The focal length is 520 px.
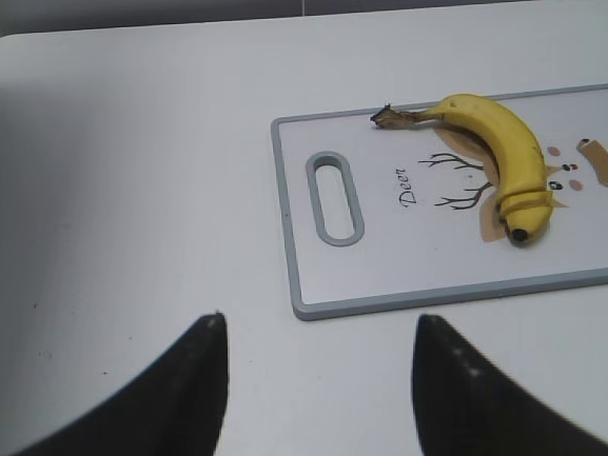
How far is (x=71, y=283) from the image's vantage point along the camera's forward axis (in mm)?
411

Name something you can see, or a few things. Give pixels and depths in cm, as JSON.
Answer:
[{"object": "board", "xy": [392, 275], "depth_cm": 40.1}]

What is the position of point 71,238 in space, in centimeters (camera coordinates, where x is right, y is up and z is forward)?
(-19.5, -0.9, 43.9)

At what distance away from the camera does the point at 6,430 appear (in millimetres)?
342

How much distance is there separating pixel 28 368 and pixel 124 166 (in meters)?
0.199

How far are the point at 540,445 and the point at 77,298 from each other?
391mm

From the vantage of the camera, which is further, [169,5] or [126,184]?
[169,5]

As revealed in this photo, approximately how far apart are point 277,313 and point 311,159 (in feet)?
0.529

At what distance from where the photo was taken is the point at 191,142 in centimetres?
51.0

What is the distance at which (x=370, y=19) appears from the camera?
64.6 centimetres

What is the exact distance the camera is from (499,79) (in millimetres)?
561

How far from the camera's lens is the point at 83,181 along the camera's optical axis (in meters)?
0.480

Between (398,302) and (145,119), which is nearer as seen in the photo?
(398,302)

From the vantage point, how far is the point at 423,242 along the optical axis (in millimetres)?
420

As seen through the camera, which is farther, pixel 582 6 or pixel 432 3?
pixel 432 3

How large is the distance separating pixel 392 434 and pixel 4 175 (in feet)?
1.343

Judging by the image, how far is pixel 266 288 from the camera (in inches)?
15.89

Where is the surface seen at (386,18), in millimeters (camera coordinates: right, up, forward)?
(103, 263, 645)
